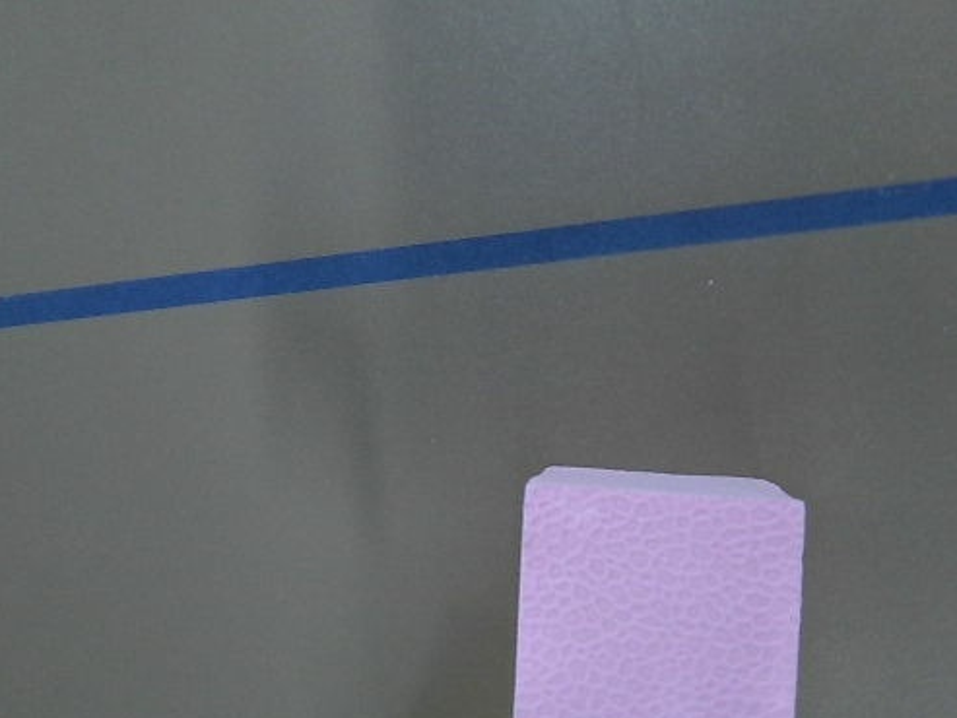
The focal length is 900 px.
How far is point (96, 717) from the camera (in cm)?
29.0
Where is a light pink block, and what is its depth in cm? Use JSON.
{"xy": [660, 579], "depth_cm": 19.9}
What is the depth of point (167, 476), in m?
0.284
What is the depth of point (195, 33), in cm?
27.8
